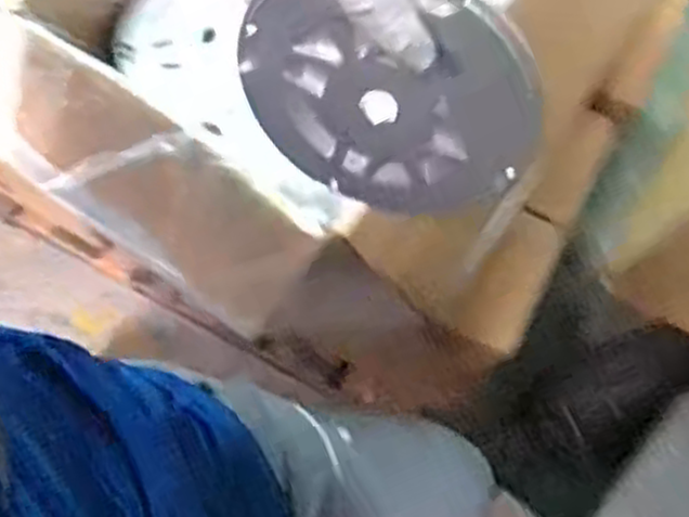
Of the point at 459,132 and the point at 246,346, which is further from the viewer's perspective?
the point at 246,346

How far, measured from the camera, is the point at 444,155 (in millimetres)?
384

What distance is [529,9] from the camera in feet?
1.842

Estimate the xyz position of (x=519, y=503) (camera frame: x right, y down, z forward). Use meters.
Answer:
(0.187, 0.265, 0.894)

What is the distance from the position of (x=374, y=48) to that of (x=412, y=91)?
2.6 cm

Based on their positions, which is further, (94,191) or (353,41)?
(94,191)

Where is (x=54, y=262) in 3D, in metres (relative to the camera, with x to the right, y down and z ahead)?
(-0.466, 0.007, 1.302)

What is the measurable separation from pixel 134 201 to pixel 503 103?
0.295 meters

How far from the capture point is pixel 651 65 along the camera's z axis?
79.1cm

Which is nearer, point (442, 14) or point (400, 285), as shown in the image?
point (442, 14)

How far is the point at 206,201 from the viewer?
1.775ft

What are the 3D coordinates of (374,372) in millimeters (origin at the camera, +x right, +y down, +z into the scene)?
(30, 118, 852)

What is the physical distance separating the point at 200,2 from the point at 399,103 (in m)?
0.327

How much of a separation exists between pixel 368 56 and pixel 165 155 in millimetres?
220

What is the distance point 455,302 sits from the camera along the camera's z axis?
0.633 metres

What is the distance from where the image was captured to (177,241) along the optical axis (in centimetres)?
56.0

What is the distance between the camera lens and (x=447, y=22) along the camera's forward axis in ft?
1.075

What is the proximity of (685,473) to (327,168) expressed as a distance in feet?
1.230

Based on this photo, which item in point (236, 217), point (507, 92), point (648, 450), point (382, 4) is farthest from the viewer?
point (648, 450)

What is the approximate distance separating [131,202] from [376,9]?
297 mm

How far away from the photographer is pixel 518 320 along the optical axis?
71.7cm

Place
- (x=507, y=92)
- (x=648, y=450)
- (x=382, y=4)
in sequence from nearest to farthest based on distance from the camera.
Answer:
(x=382, y=4), (x=507, y=92), (x=648, y=450)

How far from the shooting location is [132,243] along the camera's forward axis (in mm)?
577
